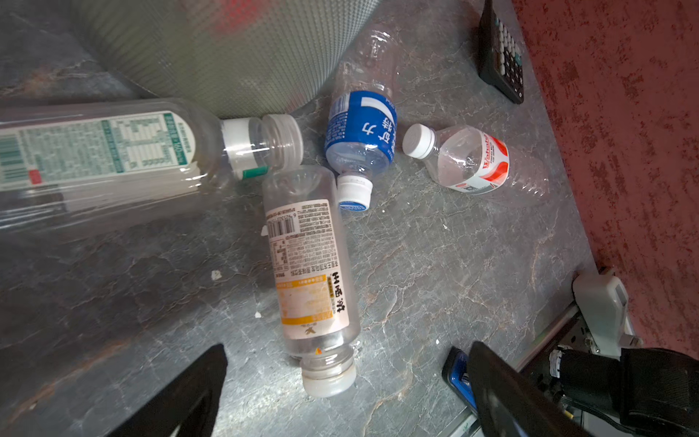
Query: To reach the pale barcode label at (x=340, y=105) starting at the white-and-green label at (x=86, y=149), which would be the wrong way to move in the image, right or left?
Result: left
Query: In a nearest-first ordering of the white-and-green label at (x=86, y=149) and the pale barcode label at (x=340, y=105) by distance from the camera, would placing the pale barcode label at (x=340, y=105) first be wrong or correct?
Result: wrong
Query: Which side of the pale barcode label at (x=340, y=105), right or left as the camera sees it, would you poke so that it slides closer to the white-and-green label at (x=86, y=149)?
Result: right
